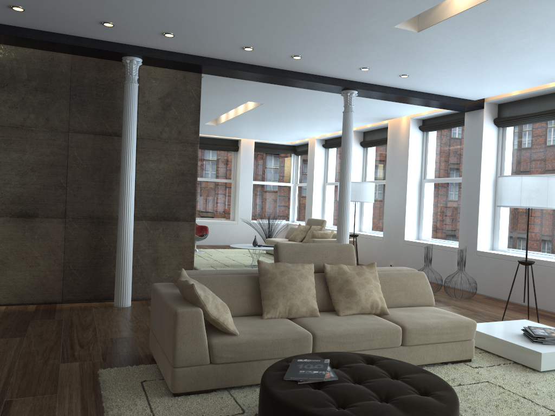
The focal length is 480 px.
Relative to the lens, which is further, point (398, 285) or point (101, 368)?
point (398, 285)

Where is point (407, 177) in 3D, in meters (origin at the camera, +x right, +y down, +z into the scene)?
(2.48, -0.58, 9.16)

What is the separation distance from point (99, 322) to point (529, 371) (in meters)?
3.98

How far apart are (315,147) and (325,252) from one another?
8688 millimetres

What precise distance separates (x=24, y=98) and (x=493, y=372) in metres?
5.45

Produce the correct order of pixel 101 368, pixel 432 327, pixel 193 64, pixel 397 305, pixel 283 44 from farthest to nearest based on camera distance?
pixel 193 64, pixel 283 44, pixel 397 305, pixel 432 327, pixel 101 368

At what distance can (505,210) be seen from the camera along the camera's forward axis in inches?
294

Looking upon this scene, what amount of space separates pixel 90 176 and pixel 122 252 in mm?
983

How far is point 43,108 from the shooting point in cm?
547

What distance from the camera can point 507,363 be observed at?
4.09 m

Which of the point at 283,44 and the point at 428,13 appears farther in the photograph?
the point at 283,44

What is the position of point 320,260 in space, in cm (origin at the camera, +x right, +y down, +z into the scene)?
(38, 47, 425)

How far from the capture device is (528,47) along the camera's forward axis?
4.94 metres

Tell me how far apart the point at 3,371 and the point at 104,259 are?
2399 millimetres

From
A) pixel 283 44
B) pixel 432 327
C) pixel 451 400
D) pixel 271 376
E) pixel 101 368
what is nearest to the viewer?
pixel 451 400

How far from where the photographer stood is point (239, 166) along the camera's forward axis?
1356cm

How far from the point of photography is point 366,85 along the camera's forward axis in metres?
6.64

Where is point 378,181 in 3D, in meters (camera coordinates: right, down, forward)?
(2.23, -0.58, 10.58)

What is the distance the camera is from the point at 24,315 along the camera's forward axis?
5022 mm

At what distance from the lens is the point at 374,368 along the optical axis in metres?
2.80

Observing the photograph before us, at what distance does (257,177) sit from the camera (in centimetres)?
1413

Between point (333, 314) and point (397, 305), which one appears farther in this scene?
point (397, 305)

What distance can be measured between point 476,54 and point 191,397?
177 inches
